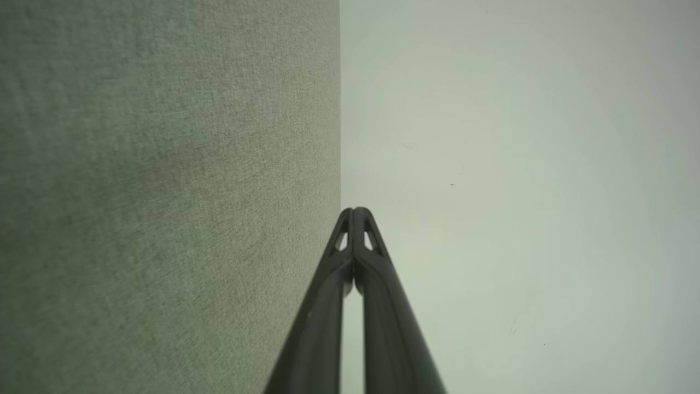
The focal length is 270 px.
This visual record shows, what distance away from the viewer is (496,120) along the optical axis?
376 millimetres
